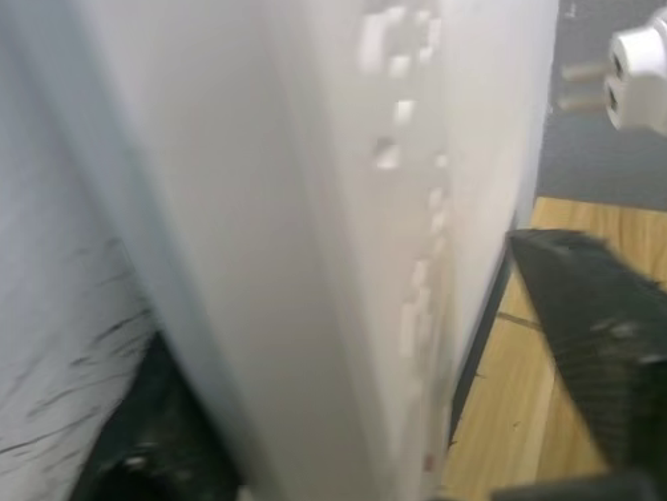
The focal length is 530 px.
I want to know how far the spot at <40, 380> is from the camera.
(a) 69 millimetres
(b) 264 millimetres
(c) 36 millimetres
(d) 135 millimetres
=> (a) 69 millimetres
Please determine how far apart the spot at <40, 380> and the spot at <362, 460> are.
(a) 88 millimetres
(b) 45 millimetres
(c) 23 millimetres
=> (b) 45 millimetres
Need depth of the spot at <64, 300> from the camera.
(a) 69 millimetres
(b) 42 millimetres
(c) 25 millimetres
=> (a) 69 millimetres
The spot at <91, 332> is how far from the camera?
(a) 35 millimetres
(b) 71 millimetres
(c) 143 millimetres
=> (b) 71 millimetres
